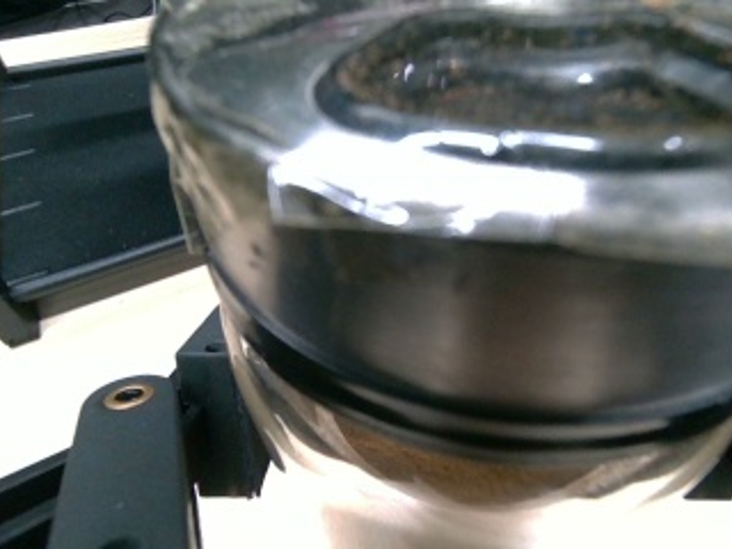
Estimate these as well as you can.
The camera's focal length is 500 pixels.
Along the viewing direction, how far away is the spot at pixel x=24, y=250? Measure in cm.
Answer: Approximately 22.3 centimetres.
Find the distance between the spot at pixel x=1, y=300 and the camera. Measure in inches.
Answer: It's roughly 7.6 inches from the lens.
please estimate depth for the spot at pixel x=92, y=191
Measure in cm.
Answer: 24.6 centimetres or so.
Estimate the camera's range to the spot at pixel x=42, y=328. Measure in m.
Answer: 0.214 metres.
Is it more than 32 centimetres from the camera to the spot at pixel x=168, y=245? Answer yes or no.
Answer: no
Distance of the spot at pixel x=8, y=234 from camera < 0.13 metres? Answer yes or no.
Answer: no
